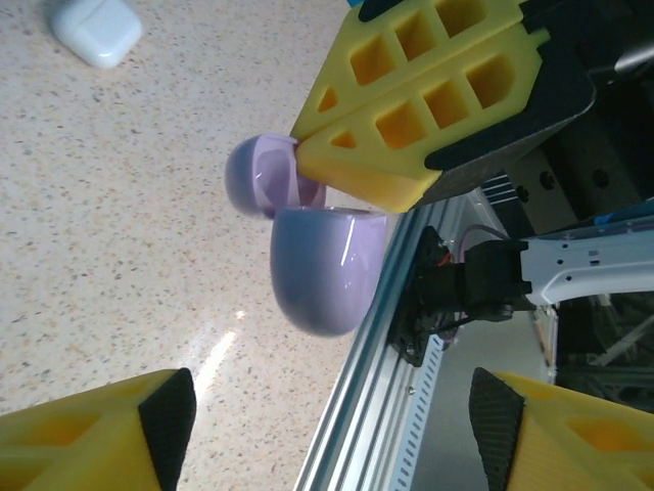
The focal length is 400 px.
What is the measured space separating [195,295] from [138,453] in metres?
0.251

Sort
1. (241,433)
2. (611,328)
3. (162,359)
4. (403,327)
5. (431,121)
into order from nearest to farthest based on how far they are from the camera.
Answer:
1. (431,121)
2. (162,359)
3. (241,433)
4. (403,327)
5. (611,328)

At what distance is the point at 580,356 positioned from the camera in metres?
3.187

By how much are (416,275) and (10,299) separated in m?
0.422

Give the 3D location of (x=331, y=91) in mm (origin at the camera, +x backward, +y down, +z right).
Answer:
(-104, -40, 1)

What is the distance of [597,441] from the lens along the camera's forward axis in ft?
0.212

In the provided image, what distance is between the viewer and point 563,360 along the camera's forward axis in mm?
3268

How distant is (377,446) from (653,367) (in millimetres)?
3532

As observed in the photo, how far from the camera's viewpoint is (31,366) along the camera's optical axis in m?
0.230

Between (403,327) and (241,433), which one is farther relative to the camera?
(403,327)

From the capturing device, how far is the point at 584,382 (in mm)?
3144

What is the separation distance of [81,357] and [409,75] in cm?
25.8

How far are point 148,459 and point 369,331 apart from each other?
1.282 feet

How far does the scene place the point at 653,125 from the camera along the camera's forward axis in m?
0.103

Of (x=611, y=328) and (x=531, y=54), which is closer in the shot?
(x=531, y=54)

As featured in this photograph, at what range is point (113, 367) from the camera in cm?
26.1

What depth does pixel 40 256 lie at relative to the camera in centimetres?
24.3

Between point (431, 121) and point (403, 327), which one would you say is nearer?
point (431, 121)

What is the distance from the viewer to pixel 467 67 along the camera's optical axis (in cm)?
9.5

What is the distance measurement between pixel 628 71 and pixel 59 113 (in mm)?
307

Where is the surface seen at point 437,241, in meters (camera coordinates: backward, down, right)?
(-0.583, -0.004, 0.162)

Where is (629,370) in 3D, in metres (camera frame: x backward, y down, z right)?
(-3.004, 0.960, 2.314)

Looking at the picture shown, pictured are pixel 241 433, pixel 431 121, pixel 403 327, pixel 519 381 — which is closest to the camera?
pixel 519 381
